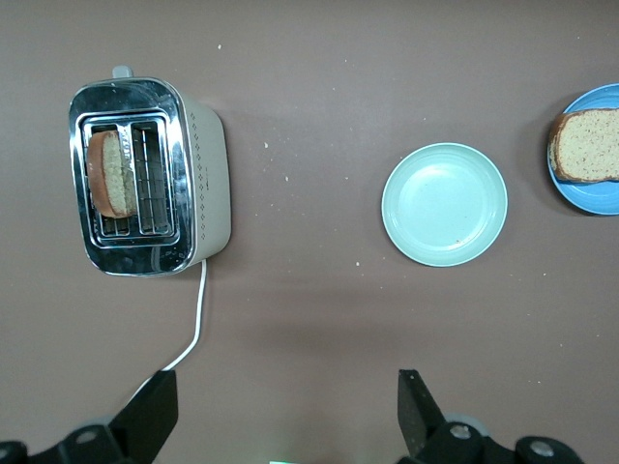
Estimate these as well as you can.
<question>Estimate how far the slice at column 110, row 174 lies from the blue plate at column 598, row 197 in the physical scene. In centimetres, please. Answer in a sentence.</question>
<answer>The distance separating the blue plate at column 598, row 197 and the slice at column 110, row 174 is roughly 70.7 cm.</answer>
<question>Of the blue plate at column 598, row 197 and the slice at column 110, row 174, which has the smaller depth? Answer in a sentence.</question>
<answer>For the blue plate at column 598, row 197 versus the slice at column 110, row 174, closer to the camera is the slice.</answer>
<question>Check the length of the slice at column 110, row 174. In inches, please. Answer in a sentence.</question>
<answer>Physically, the slice at column 110, row 174 is about 3.9 in in length.</answer>
